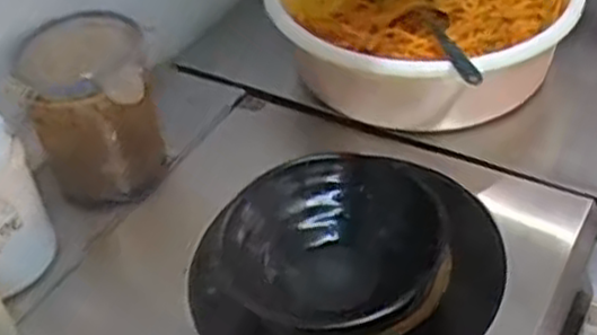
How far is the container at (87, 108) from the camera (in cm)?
82.5
